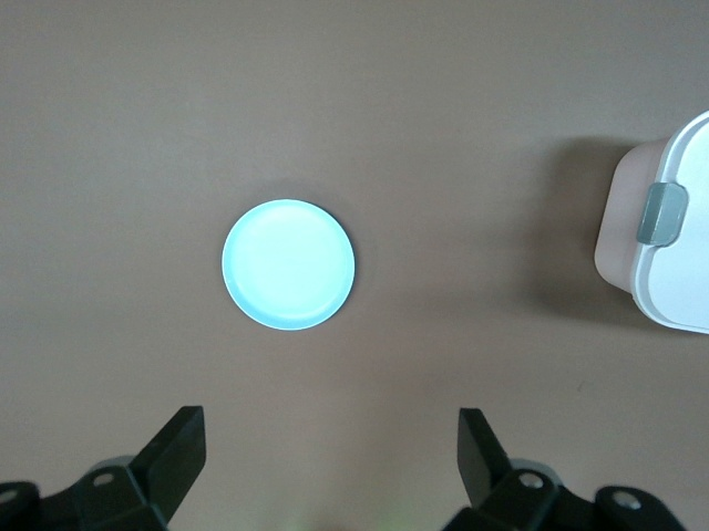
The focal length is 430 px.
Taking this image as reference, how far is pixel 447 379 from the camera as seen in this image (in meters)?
0.648

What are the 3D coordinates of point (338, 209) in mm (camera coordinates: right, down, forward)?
(-28, -85, 604)

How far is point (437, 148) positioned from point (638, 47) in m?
0.290

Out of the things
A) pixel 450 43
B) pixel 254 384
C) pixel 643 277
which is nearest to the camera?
pixel 643 277

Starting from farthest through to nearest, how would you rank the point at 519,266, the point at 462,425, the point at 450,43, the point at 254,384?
the point at 254,384, the point at 519,266, the point at 450,43, the point at 462,425

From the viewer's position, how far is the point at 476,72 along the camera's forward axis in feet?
1.860

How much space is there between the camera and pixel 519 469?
0.112m

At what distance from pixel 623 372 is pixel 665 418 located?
105 millimetres

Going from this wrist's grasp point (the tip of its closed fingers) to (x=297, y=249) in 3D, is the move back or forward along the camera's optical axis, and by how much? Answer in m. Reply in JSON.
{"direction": "forward", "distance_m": 0.448}

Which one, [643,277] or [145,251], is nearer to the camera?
[643,277]

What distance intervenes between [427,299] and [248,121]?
353 millimetres

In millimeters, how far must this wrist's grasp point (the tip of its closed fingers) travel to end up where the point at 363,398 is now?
510

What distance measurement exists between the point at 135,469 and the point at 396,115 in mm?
545

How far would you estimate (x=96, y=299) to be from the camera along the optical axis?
0.635 meters

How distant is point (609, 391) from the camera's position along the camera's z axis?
2.119 ft

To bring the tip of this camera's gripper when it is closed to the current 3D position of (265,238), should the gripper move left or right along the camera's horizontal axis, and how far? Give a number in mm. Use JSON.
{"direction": "left", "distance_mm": 121}

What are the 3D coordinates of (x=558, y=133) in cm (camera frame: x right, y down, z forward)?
(27.3, -18.6, 57.9)

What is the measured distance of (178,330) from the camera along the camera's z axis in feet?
2.104

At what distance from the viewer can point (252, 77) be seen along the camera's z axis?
574 mm

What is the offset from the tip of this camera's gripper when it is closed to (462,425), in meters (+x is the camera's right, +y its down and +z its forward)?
(0.046, -0.010, -0.020)

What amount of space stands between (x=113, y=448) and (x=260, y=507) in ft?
0.833

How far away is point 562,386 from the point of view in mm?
646

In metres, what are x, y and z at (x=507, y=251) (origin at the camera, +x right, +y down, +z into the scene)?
(0.213, -0.027, 0.611)

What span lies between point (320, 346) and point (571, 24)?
55.4 centimetres

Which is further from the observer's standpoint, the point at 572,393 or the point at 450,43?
the point at 572,393

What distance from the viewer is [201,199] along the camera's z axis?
1.985 ft
